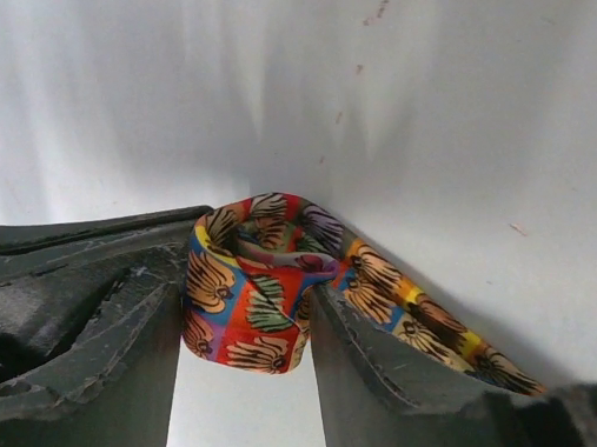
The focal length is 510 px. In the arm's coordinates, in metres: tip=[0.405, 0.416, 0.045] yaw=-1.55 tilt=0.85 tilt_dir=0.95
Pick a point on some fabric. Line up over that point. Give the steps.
Fabric: pixel (257, 265)
Going straight down, the gripper lands at: (243, 294)
Error right in the picture ≈ 0.009 m
Error up in the picture ≈ 0.015 m
Picture right, in the arm's axes = (cos(yaw), sin(yaw)) = (cos(-1.55), sin(-1.55)) = (0.021, -1.000)
Picture up, in the arm's axes = (-sin(yaw), cos(yaw)) = (1.000, 0.021)
Move = error right × picture right + error up × picture up = 0.009 × (0.021, -1.000) + 0.015 × (1.000, 0.021) = (0.015, -0.009) m
Target = tip + move = (0.405, 0.416) + (0.015, -0.009) = (0.420, 0.407) m
Length of the move = √(0.015² + (-0.009)²) = 0.017 m
Lined up already (within 0.02 m)? 0.017 < 0.02, so yes
